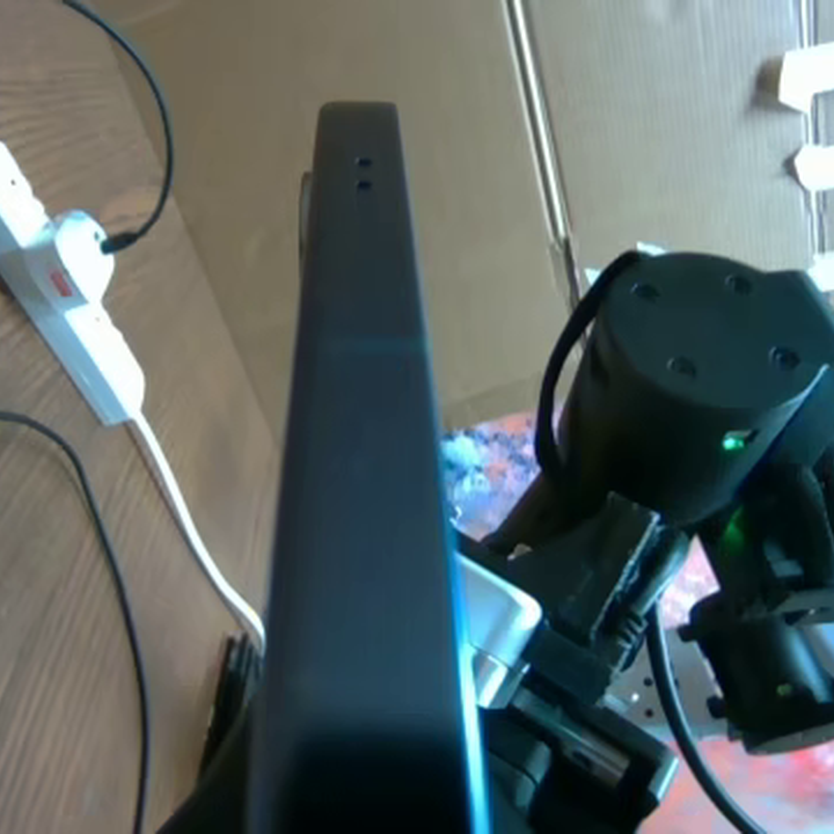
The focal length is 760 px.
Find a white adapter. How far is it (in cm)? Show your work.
Pixel: (47, 255)
Edges: (21, 302), (100, 249)
Apparent size = √((100 − 21)² + (302 − 249)²) = 95 px
Real size ≈ 6.2 cm
Depth = focal length × real size ÷ apparent size = 760 × 6.2 ÷ 95 = 49.6 cm
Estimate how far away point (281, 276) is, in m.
0.960
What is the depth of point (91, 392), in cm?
54.4
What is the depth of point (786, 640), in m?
0.272
